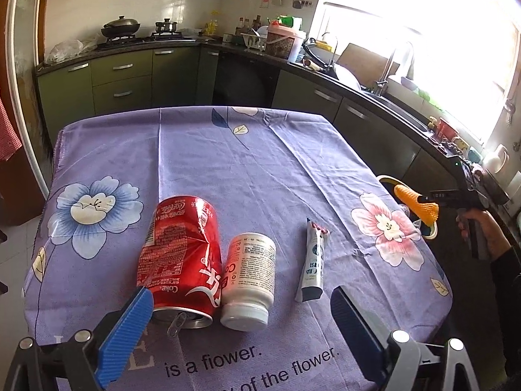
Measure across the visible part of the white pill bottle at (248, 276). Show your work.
Actual size: about 8.8 cm
Edge pixels: (245, 331), (251, 232)
Apparent size = sqrt((251 - 245)^2 + (331 - 232)^2) = 99 px
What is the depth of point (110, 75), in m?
1.13
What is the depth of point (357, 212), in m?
0.33
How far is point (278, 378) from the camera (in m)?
0.17
